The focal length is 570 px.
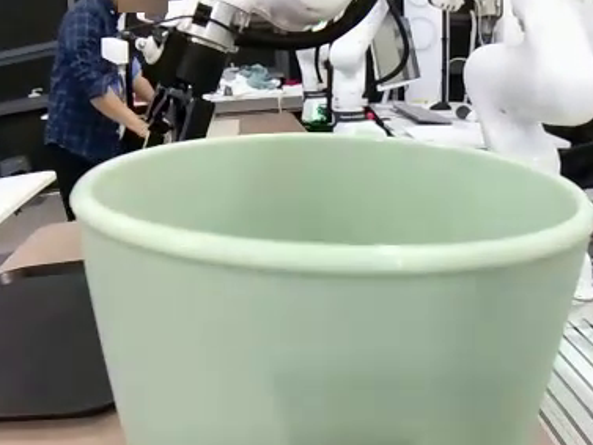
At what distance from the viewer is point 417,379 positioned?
0.061 m

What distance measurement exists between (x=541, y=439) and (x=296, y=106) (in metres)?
2.885

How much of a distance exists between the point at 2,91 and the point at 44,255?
418.4cm

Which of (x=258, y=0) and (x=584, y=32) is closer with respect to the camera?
(x=258, y=0)

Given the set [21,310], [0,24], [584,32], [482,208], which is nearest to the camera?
[482,208]

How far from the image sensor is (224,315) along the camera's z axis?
6.0cm

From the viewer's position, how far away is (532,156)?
2.546 ft

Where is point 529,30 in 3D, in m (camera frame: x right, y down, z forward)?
(0.310, -0.267, 0.701)

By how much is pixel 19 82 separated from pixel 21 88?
5.5 cm

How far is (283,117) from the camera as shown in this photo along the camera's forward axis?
102.59 inches

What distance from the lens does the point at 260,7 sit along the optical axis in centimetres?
63.1

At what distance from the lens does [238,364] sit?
2.44 inches

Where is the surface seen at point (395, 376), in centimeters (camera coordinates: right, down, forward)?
(1.1, 1.7, 6.1)

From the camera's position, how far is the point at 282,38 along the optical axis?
62.5 centimetres

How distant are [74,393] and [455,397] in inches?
17.65

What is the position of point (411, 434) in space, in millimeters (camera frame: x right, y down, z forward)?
(14, 25, 64)

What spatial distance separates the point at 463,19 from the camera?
425.4cm

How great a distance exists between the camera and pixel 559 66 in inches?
26.45

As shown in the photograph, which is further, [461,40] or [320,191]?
[461,40]

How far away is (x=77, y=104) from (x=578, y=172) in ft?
6.883

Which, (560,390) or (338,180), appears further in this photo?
(560,390)

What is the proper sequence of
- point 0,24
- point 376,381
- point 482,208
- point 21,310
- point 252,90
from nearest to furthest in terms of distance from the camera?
point 376,381 → point 482,208 → point 21,310 → point 252,90 → point 0,24
